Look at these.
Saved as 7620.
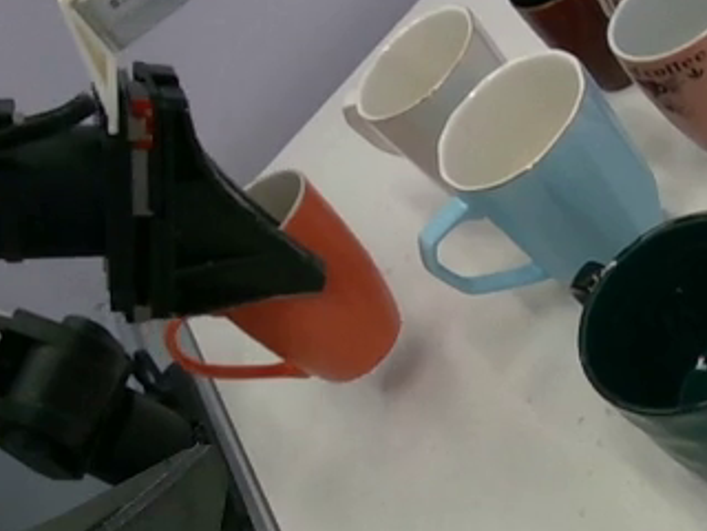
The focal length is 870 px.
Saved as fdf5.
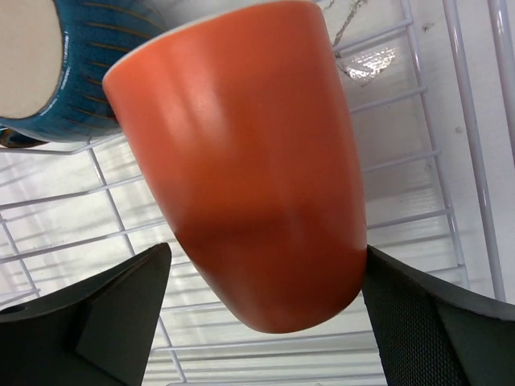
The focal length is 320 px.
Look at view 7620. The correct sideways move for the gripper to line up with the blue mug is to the right.
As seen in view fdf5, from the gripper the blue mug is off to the left.
